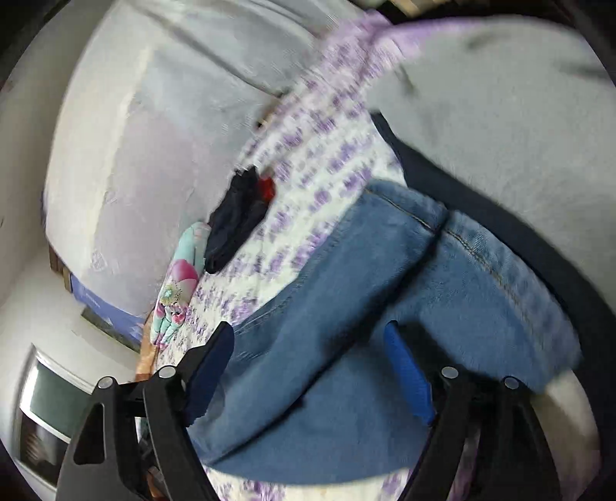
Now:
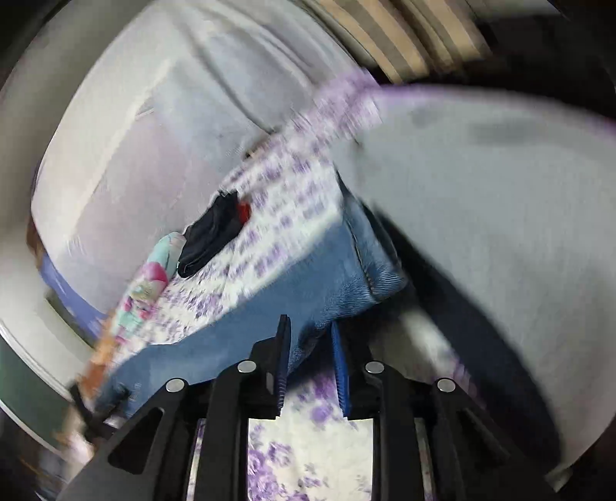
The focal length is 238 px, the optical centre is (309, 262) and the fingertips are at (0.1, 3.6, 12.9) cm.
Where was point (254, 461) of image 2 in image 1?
out of view
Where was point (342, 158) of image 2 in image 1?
[395, 100]
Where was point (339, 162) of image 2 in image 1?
[388, 108]
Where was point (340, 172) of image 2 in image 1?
[390, 122]
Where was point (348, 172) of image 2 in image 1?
[408, 118]
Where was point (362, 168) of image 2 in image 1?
[430, 110]
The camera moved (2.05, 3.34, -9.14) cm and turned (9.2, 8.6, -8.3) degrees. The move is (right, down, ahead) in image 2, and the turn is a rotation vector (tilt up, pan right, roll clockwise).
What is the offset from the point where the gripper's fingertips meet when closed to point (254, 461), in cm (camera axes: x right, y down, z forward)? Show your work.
In image 1: out of view, so can't triangulate
Estimated depth ≈ 12.9 cm
Right of the camera ≈ -4.2 cm
Down from the camera ≈ 15.0 cm
From the fingertips = (right, down, depth) - fingertips = (-4.2, 15.0, 12.9) - (0.1, 3.6, 12.9) = (-4.3, 11.4, 0.0) cm
Between the fingers? no
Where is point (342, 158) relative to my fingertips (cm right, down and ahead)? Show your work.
In image 1: (395, 100)
Lens distortion: too large to triangulate
Estimated depth ≈ 31.8 cm
Right of the camera ≈ 4.7 cm
Down from the camera ≈ -15.1 cm
From the fingertips = (right, down, depth) - fingertips = (4.7, -15.1, 31.8) - (0.1, 3.6, 12.9) = (4.6, -18.7, 18.9) cm
Between the fingers? no
